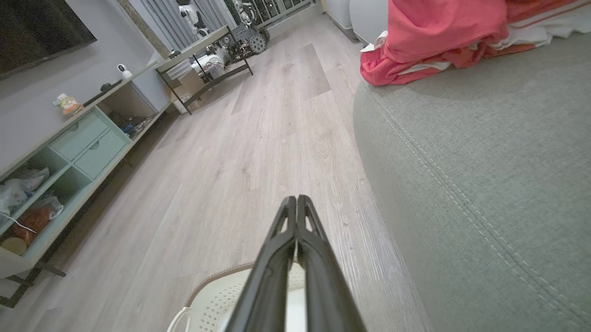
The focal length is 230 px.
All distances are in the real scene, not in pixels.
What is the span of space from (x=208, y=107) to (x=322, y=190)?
1.746 meters

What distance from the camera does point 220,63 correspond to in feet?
9.473

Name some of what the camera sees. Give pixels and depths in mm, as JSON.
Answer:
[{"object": "pale green cabinet", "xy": [78, 138], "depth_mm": 1369}]

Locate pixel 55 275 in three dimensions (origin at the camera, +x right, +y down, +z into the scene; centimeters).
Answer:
(-125.9, 57.8, 115.8)

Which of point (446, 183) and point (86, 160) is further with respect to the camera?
point (86, 160)

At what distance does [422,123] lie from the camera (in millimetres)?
289

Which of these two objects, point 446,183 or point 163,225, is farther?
point 163,225

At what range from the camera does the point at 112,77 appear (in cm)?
218.0

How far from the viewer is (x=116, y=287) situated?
0.875 meters

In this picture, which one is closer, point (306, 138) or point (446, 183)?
point (446, 183)

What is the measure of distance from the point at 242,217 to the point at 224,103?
1.468 meters

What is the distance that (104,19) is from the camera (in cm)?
232.1

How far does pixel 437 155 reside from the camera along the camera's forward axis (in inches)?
9.90

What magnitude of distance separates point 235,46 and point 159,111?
5.520ft

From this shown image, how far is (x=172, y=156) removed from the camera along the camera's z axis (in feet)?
5.386

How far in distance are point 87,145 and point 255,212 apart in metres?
1.315

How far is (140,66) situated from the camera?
8.367ft

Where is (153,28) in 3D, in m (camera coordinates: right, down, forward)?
(-1.661, -1.622, 2.659)
